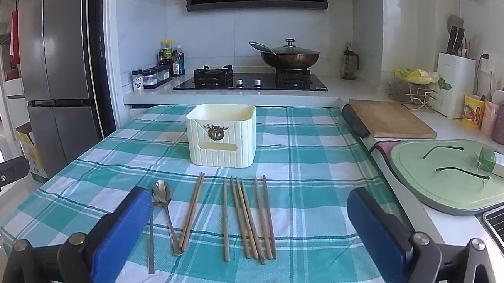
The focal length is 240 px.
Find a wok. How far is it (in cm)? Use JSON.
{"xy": [292, 57], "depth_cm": 110.6}
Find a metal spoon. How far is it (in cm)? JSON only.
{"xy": [161, 192], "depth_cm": 45.2}
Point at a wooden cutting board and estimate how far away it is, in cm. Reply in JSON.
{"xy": [386, 119], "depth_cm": 63.3}
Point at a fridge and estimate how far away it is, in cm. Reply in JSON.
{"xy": [54, 52], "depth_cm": 99.8}
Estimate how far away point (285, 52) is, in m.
1.115
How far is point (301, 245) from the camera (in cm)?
34.0
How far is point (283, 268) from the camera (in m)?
0.296
